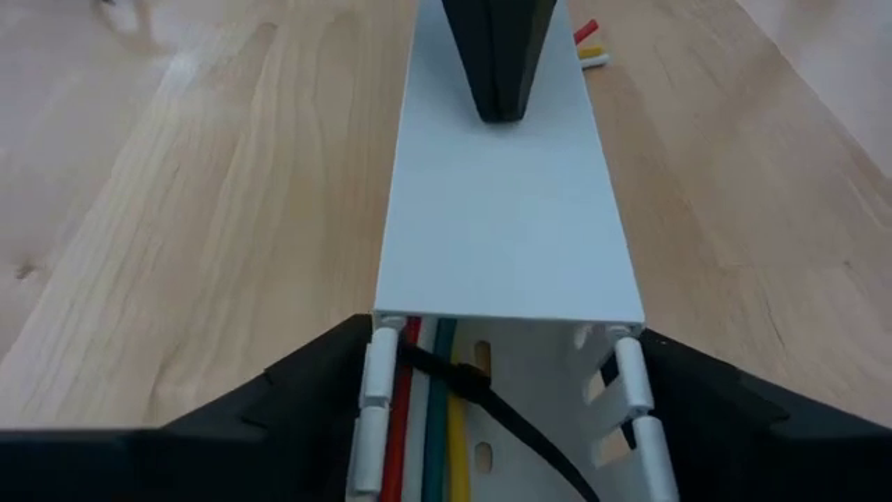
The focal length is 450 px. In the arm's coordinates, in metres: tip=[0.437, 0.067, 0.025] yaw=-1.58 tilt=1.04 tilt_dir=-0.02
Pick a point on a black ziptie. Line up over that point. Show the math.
Black ziptie: at (481, 398)
Going straight down, the gripper lands at: (490, 334)
Error right in the picture ≈ -0.001 m
Error up in the picture ≈ -0.009 m
Picture right, in the arm's axes = (cos(yaw), sin(yaw)) = (cos(-1.58), sin(-1.58)) = (-0.009, -1.000)
Picture up, in the arm's axes = (-sin(yaw), cos(yaw)) = (1.000, -0.009)
Move = error right × picture right + error up × picture up = -0.001 × (-0.009, -1.000) + (-0.009) × (1.000, -0.009) = (-0.009, 0.001) m
New position = tip + move = (0.437, 0.067) + (-0.009, 0.001) = (0.428, 0.068) m
Distance to move = √((-0.009)² + 0.001²) = 0.009 m
Already lined up (within 0.02 m)? 0.009 < 0.02, so yes
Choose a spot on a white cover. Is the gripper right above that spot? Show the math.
White cover: at (505, 209)
Going straight down, the gripper lands at: (490, 334)
Error right in the picture ≈ 0.002 m
Error up in the picture ≈ 0.016 m
Picture right, in the arm's axes = (cos(yaw), sin(yaw)) = (cos(-1.58), sin(-1.58)) = (-0.009, -1.000)
Picture up, in the arm's axes = (-sin(yaw), cos(yaw)) = (1.000, -0.009)
Move = error right × picture right + error up × picture up = 0.002 × (-0.009, -1.000) + 0.016 × (1.000, -0.009) = (0.016, -0.002) m
New position = tip + move = (0.437, 0.067) + (0.016, -0.002) = (0.453, 0.065) m
Distance to move = √(0.016² + (-0.002)²) = 0.016 m
Lined up (within 0.02 m)? 0.016 < 0.02, so yes
